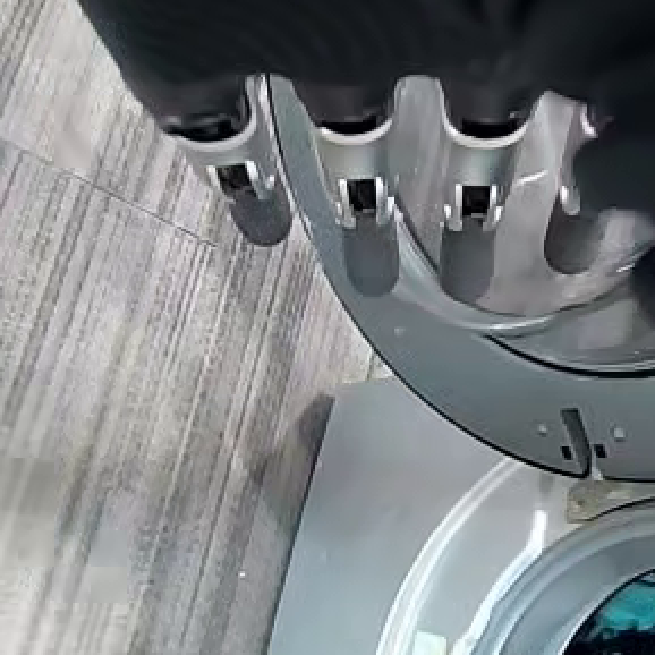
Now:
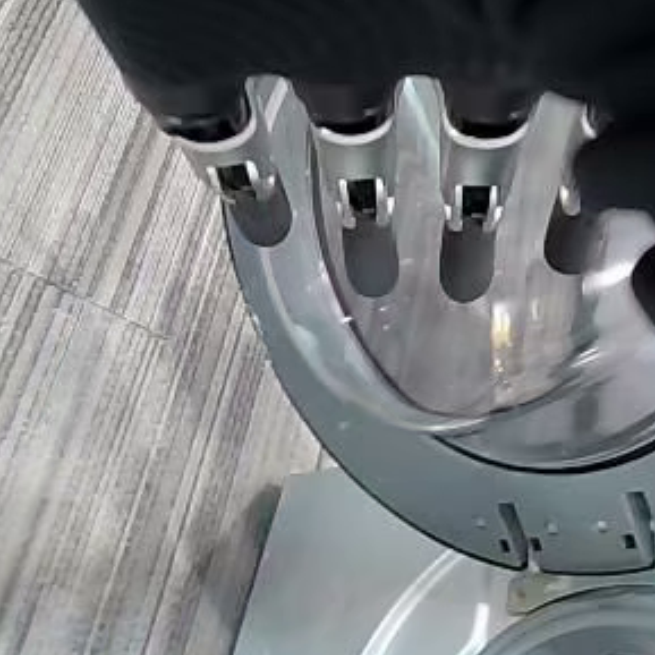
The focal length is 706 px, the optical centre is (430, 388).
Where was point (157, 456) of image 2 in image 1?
[211, 364]
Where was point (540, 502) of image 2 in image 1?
[606, 406]
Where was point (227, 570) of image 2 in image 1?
[282, 477]
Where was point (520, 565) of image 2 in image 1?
[581, 472]
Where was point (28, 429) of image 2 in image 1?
[85, 336]
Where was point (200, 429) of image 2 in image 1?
[251, 338]
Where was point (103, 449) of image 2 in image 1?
[158, 357]
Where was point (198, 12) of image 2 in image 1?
on the gripper
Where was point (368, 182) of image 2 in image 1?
on the gripper
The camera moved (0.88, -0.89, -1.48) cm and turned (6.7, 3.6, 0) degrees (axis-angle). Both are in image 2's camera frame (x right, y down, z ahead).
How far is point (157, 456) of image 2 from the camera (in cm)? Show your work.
Same point in image 1: (211, 364)
Lens distortion: small
Corrected for the turn = (211, 364) rotated by (-6.7, -3.6, 0) degrees = (161, 447)
Disparity in y = 447 - 456 = -9 px, too small to triangulate
Estimated depth ≈ 65.3 cm
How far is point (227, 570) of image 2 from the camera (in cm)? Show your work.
Same point in image 1: (282, 477)
Lens distortion: small
Corrected for the turn = (282, 477) rotated by (-6.7, -3.6, 0) degrees = (231, 565)
Disparity in y = 565 - 570 = -5 px, too small to triangulate
Estimated depth ≈ 68.4 cm
